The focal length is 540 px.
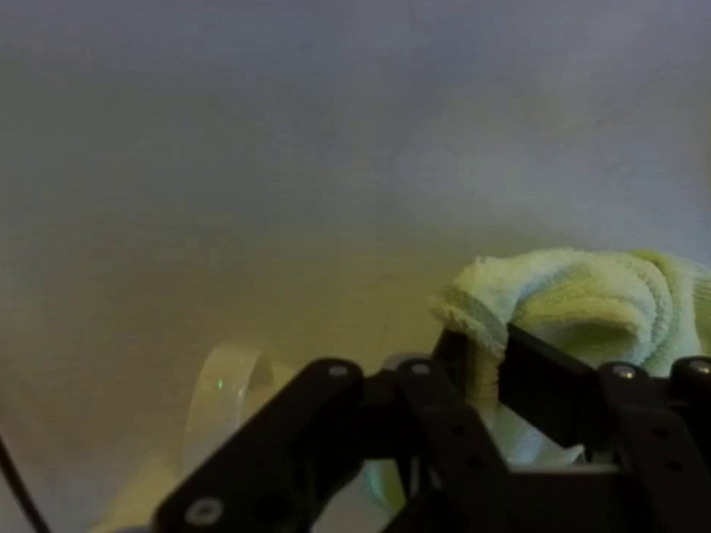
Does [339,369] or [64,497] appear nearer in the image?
[339,369]

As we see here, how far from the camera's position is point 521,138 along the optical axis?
20.8 centimetres

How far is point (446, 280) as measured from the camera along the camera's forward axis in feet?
0.775

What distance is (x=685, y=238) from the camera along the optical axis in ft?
0.714

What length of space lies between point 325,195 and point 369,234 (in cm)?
2.5

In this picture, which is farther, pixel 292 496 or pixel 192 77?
pixel 192 77

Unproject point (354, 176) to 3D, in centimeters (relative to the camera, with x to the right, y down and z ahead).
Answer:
(0.0, -3.7, 22.2)

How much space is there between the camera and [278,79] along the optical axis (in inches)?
8.19

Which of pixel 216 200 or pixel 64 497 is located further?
pixel 64 497

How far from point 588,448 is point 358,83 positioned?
0.154 m

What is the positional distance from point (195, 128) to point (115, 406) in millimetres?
159

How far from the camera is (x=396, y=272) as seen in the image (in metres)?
0.238

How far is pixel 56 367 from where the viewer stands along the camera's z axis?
0.284 m

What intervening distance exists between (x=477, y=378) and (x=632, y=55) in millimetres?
132

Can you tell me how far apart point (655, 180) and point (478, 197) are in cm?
6.8

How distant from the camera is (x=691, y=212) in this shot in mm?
213

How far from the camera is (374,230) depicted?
0.230m

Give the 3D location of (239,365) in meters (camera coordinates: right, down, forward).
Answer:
(-0.042, 0.036, 0.197)

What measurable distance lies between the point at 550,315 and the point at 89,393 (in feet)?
0.792

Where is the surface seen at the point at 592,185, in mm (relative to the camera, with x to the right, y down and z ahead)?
(94, -32, 213)

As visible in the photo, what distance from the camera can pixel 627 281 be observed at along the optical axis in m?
0.157

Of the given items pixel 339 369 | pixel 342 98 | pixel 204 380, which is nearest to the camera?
pixel 339 369

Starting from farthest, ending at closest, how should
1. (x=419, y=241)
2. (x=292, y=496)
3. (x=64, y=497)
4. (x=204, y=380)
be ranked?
1. (x=64, y=497)
2. (x=419, y=241)
3. (x=204, y=380)
4. (x=292, y=496)
